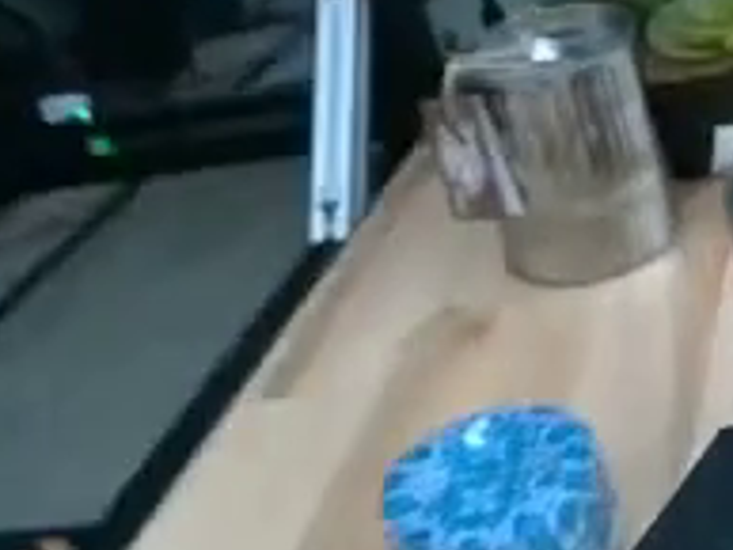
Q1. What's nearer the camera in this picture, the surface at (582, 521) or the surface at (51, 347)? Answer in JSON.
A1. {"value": "surface at (582, 521)"}

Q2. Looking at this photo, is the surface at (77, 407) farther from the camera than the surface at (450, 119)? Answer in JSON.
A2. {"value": true}

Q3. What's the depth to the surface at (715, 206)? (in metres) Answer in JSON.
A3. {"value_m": 0.513}

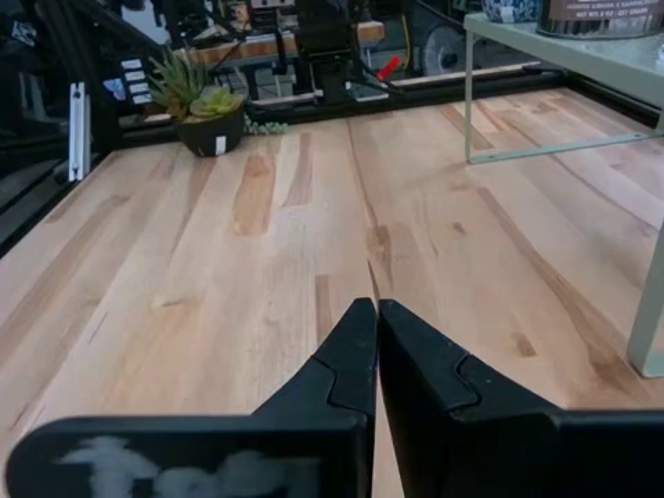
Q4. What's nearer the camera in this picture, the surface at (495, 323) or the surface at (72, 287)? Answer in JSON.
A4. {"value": "surface at (495, 323)"}

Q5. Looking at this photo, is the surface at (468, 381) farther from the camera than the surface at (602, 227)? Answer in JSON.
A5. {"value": false}

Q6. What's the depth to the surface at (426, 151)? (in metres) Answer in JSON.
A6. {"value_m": 0.551}

